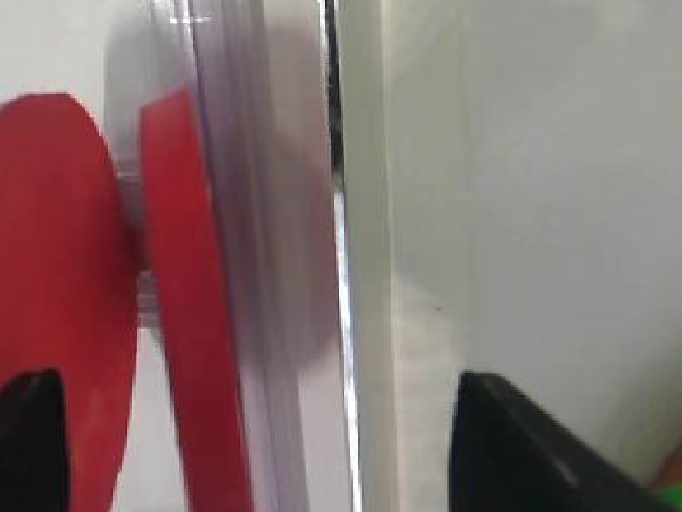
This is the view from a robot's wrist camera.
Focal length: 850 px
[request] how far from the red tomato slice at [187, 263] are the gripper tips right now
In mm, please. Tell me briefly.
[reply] The separation between the fingertips and the red tomato slice at [187, 263] measures 26 millimetres.
